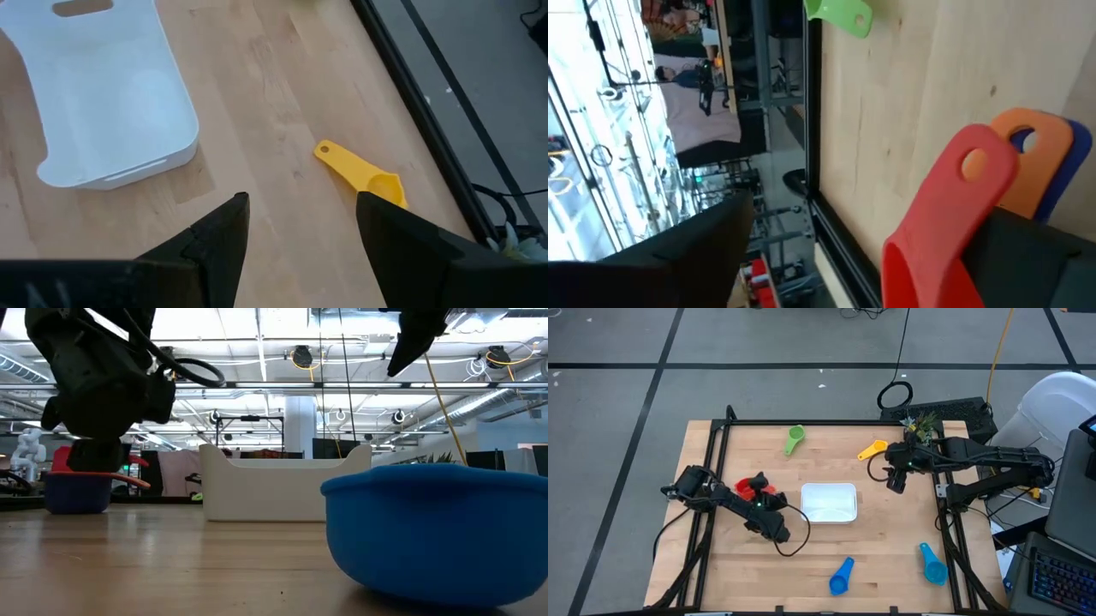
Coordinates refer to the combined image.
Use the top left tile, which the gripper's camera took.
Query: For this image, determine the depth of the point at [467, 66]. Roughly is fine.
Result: 1716 mm
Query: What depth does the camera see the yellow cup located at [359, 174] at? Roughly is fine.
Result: 342 mm
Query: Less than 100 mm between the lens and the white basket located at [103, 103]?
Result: No
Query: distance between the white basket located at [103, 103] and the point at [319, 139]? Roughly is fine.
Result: 269 mm
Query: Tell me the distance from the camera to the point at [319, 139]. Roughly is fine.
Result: 369 mm
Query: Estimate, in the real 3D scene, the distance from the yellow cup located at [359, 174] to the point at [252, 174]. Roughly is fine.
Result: 133 mm
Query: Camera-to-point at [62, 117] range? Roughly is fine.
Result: 298 mm
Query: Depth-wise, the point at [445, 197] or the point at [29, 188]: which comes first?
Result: The point at [29, 188]
